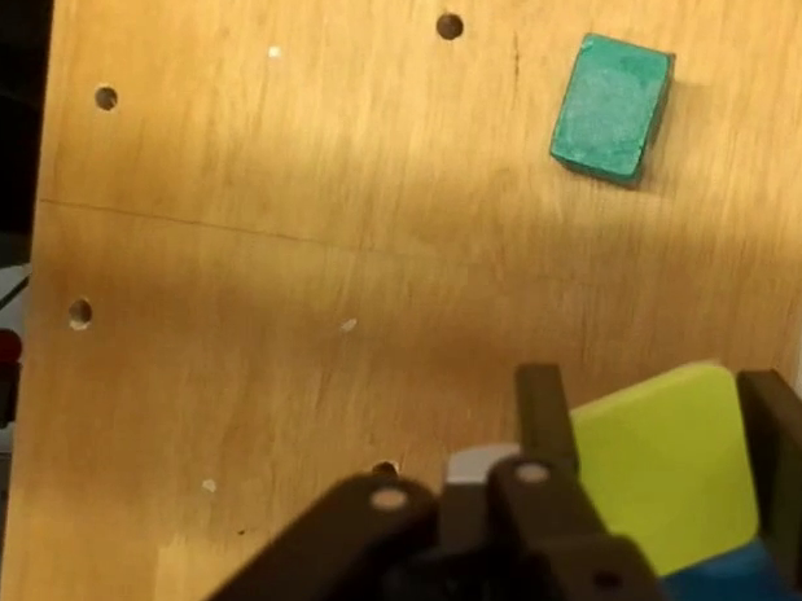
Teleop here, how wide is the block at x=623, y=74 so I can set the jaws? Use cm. 2.8
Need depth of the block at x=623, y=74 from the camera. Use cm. 27.8
